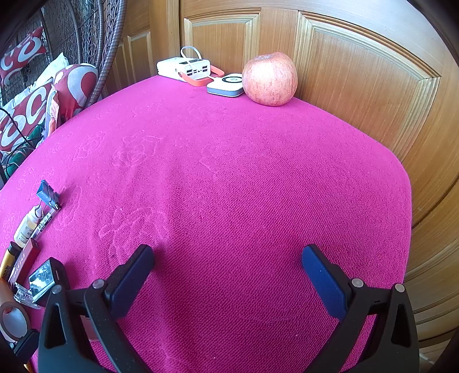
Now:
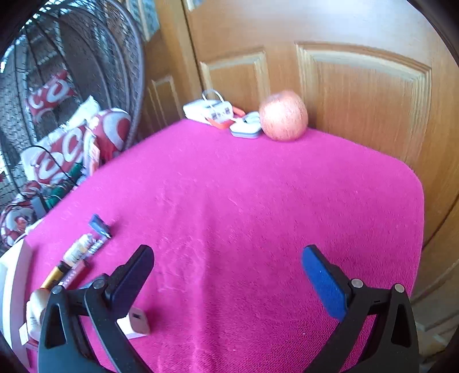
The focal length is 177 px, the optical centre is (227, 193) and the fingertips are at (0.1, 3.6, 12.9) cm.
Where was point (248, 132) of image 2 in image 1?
[227, 90]
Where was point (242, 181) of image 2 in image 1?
[217, 141]
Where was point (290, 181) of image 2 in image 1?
[274, 147]
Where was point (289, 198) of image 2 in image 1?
[273, 166]
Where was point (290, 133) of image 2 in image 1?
[277, 97]
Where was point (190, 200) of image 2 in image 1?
[153, 161]
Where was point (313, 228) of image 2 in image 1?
[303, 206]
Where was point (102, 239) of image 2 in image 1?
[51, 211]
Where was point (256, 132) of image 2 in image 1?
[237, 91]
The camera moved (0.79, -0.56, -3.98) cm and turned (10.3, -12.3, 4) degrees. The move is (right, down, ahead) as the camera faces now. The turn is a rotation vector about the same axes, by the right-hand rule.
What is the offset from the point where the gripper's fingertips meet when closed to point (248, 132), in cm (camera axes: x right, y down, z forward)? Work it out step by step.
In image 1: (227, 90)
Lens distortion: too large to triangulate
Depth ~ 30.4 cm
Right of the camera ~ 3.7 cm
Down from the camera ~ -11.0 cm
Offset = (right, down, depth) - fingertips = (3.7, -11.0, 30.4) - (0.1, 3.6, 12.9) = (3.6, -14.6, 17.5) cm
Between the fingers? no
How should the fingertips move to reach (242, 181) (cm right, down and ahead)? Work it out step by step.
In image 1: (217, 141)
Lens distortion: small
Corrected for the turn = (217, 141) rotated by (-10.3, 12.3, -4) degrees = (253, 173)
Shift in x = 253 - 242 = 11 px
Pixels from centre = 253 - 227 = 26 px
Depth = (focal length * move right - pixels from centre * move ahead) / shift = (177 * 0.79 - 26 * (-3.98)) / 11 = (139.83 - (-103.48)) / 11 = 243.31 / 11 = 22.1 cm
Right of the camera = (x - centre x) * depth / focal length = (242 - 227) * 22.1 / 177 = 1.9 cm
Down from the camera = (y - centre y) * depth / focal length = (181 - 193) * 22.1 / 177 = -1.5 cm
Offset = (right, down, depth) - fingertips = (1.9, -1.5, 22.1) - (0.1, 3.6, 12.9) = (1.8, -5.1, 9.2) cm
Between the fingers? no
